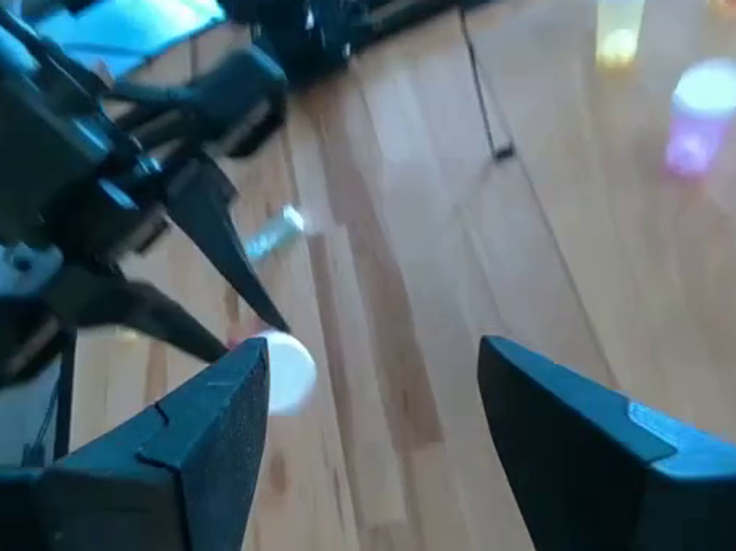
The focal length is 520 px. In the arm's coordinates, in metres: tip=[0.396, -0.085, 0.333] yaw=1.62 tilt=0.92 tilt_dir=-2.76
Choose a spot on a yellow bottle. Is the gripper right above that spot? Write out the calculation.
Yellow bottle: pixel (628, 0)
Going straight down, the gripper lands at: (502, 466)
Error right in the image ≈ 0.107 m
Error up in the image ≈ 0.220 m
Image right, in the arm's axes = (cos(yaw), sin(yaw)) = (cos(1.62), sin(1.62)) = (-0.049, 0.999)
Image up, in the arm's axes = (-sin(yaw), cos(yaw)) = (-0.999, -0.049)
Move = error right · image right + error up · image up = 0.107 · (-0.049, 0.999) + 0.220 · (-0.999, -0.049) = (-0.225, 0.096) m
Goal = tip + move = (0.396, -0.085) + (-0.225, 0.096) = (0.171, 0.011) m
Length of the move = √((-0.225)² + 0.096²) = 0.245 m
Lined up (within 0.02 m)? 0.245 ≥ 0.02, so no
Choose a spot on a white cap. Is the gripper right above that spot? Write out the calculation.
White cap: pixel (711, 91)
Going straight down, the gripper lands at: (502, 466)
Error right in the image ≈ 0.121 m
Error up in the image ≈ 0.144 m
Image right, in the arm's axes = (cos(yaw), sin(yaw)) = (cos(1.62), sin(1.62)) = (-0.049, 0.999)
Image up, in the arm's axes = (-sin(yaw), cos(yaw)) = (-0.999, -0.049)
Move = error right · image right + error up · image up = 0.121 · (-0.049, 0.999) + 0.144 · (-0.999, -0.049) = (-0.150, 0.114) m
Goal = tip + move = (0.396, -0.085) + (-0.150, 0.114) = (0.246, 0.029) m
Length of the move = √((-0.150)² + 0.114²) = 0.188 m
Lined up (within 0.02 m)? 0.188 ≥ 0.02, so no
